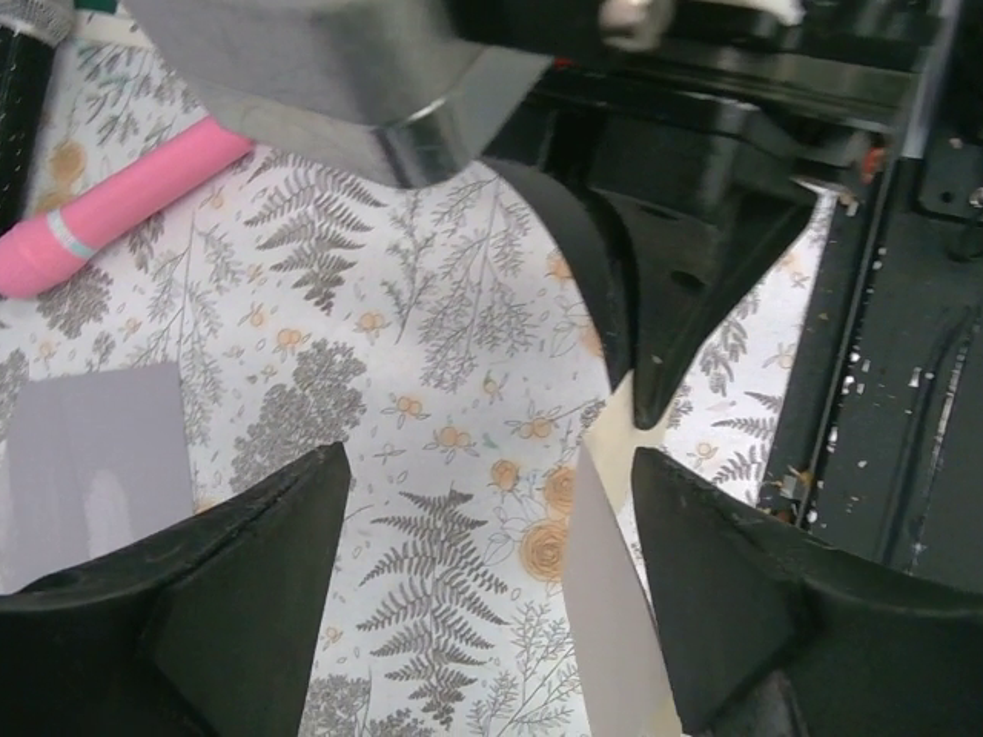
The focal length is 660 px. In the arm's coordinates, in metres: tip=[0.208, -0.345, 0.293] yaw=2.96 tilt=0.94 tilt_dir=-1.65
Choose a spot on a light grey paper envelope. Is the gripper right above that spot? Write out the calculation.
Light grey paper envelope: pixel (94, 475)
Where the gripper would land: (549, 429)
Offset right in the picture ≈ -0.327 m
Offset up in the picture ≈ -0.038 m
Picture right, in the arm's axes = (cos(yaw), sin(yaw)) = (cos(2.96), sin(2.96)) = (-0.984, 0.181)
Picture up, in the arm's axes = (-sin(yaw), cos(yaw)) = (-0.181, -0.984)
Move = offset right × picture right + offset up × picture up = -0.327 × (-0.984, 0.181) + (-0.038) × (-0.181, -0.984) = (0.329, -0.022) m
Target = tip + move = (0.208, -0.345) + (0.329, -0.022) = (0.537, -0.367) m
Distance to move = √(0.329² + (-0.022)²) = 0.330 m
Lined up (within 0.02 m)? 0.330 ≥ 0.02, so no
